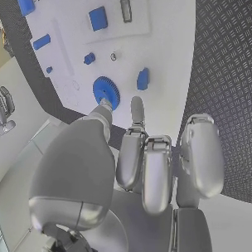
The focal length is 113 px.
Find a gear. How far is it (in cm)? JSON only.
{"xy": [104, 87], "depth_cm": 18.5}
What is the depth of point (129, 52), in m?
0.140
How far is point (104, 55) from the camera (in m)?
0.163
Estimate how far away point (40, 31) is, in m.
0.194
